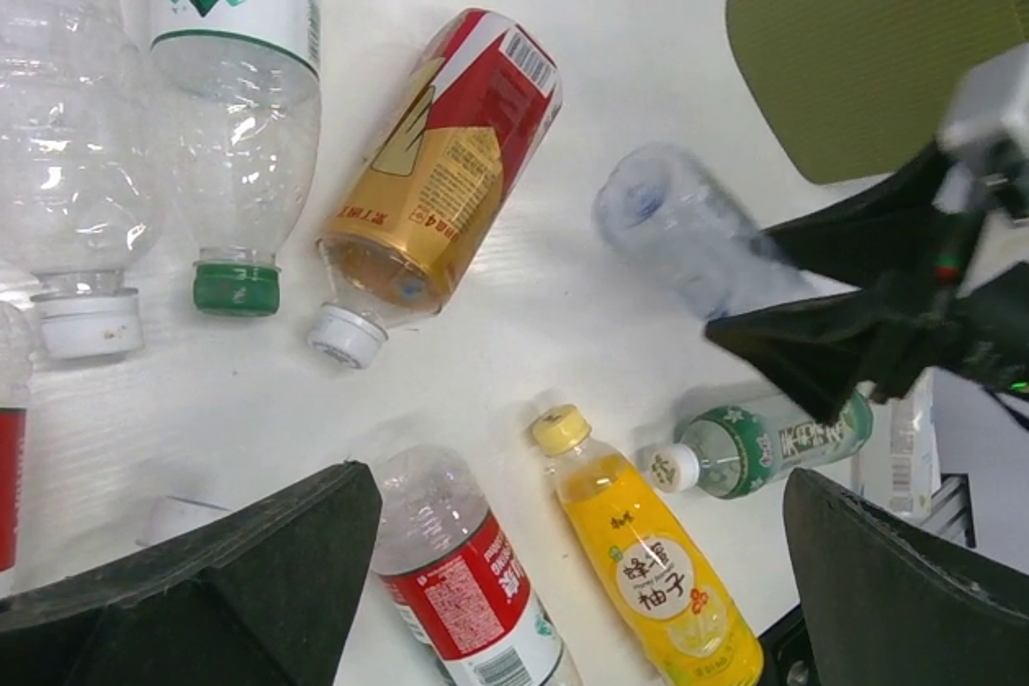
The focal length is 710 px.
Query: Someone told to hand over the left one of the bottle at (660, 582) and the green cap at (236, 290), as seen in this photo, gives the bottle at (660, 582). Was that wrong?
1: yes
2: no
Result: 1
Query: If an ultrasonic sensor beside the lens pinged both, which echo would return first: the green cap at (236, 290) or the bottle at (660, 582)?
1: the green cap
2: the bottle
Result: 1
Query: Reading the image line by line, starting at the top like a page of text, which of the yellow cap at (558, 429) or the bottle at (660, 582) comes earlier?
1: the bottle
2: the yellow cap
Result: 2
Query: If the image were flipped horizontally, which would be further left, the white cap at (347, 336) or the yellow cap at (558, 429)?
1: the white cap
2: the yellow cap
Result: 2
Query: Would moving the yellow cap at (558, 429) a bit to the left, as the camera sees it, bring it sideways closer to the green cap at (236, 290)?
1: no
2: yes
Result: 2
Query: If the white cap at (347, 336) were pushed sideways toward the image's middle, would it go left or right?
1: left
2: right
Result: 2
